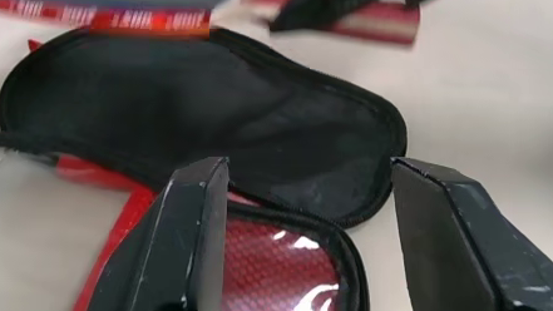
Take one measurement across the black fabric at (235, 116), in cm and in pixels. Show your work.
Physical span ~ 27.0 cm
Edges: (14, 69), (403, 153)
Span in the image = sqrt((403 - 14)**2 + (153 - 69)**2) = 398 px
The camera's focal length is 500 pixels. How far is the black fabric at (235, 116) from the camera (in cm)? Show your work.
Depth = focal length * physical span / span in the image = 500 * 27.0 / 398 = 33.9 cm
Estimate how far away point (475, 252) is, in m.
0.07
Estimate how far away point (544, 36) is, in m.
0.39
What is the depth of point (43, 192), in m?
0.27
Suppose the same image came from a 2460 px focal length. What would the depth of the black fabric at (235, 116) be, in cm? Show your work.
Depth = focal length * physical span / span in the image = 2460 * 27.0 / 398 = 166.9 cm
